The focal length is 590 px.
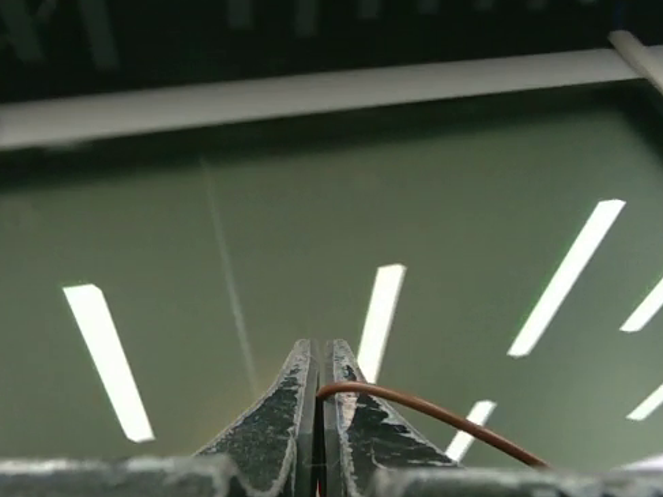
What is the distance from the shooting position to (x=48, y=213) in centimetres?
106.1

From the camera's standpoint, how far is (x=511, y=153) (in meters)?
1.316

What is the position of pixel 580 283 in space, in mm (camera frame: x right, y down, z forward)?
(480, 69, 1130)

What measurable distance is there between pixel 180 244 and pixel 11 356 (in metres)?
0.325

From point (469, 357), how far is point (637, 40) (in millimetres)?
1056

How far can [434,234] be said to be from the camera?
3.773ft

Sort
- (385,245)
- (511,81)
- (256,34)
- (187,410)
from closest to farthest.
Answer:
(187,410) < (385,245) < (256,34) < (511,81)

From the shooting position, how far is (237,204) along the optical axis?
3.694 feet

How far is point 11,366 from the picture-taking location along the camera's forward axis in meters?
0.872

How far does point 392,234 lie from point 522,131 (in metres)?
0.462

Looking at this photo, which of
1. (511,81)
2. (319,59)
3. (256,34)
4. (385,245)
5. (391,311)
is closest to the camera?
(391,311)

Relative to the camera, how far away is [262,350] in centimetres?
94.7

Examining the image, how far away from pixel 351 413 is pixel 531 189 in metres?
1.247

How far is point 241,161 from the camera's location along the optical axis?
1.199 m

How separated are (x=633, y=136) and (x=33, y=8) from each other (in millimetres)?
1304

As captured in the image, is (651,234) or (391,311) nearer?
(391,311)

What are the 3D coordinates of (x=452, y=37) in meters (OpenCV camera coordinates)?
(0.277, -0.483, 1.371)

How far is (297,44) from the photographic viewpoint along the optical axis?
126.3 centimetres

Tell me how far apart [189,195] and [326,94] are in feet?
1.255

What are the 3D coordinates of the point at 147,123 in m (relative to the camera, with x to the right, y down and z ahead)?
(-0.363, -0.246, 1.168)

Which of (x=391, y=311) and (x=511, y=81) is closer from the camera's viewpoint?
(x=391, y=311)

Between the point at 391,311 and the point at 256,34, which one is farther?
the point at 256,34

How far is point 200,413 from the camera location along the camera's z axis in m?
0.868
